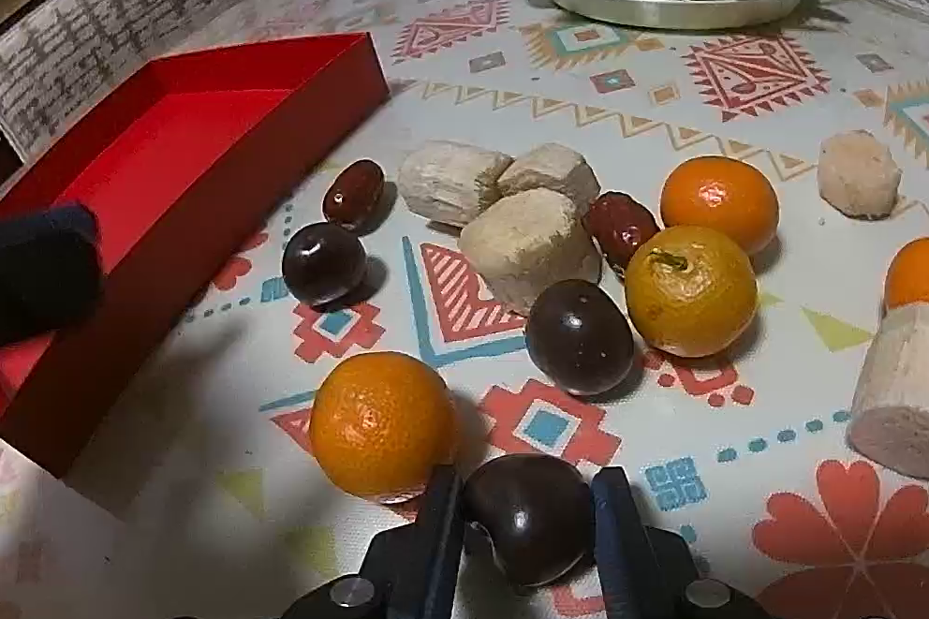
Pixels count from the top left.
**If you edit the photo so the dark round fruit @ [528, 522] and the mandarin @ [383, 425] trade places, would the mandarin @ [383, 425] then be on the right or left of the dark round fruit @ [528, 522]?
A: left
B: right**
B

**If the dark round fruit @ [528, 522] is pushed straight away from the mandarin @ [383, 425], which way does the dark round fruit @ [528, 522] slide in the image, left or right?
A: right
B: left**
A

